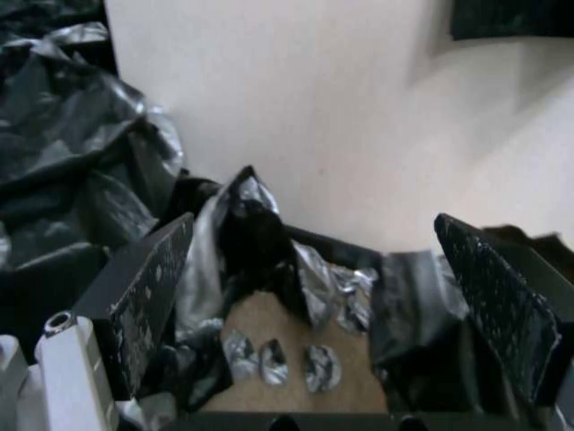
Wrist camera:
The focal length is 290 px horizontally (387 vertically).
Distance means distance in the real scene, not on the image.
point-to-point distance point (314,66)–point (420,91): 15.8 centimeters
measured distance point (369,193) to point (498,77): 22.4 centimeters
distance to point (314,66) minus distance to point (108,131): 7.7 centimeters
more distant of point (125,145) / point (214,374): point (214,374)
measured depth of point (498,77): 39.3 centimeters
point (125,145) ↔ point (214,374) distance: 28.2 centimeters
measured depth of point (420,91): 42.2 centimeters
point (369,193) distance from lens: 52.7 centimeters
